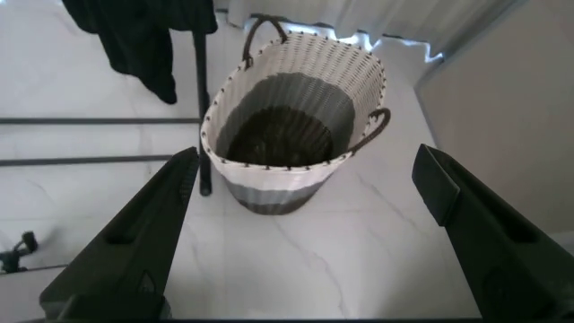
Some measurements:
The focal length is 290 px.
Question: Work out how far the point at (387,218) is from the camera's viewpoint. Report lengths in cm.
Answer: 108.5 centimetres

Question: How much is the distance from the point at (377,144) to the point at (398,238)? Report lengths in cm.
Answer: 38.8 centimetres

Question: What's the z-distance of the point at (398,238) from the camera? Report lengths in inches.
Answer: 41.9 inches

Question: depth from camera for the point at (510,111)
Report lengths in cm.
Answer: 101.8 centimetres

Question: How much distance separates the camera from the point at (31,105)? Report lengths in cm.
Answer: 94.1 centimetres

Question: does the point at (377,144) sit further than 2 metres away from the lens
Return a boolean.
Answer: false

